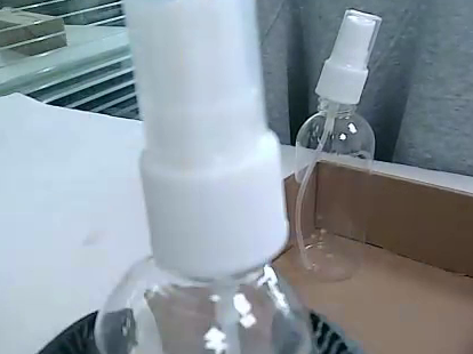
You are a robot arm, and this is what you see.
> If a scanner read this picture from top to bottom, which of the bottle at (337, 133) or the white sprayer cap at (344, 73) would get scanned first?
the white sprayer cap
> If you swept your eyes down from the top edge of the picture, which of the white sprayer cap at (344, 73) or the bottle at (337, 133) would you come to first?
the white sprayer cap
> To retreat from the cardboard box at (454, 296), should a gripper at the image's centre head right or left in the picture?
left
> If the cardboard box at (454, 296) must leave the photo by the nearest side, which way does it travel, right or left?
right
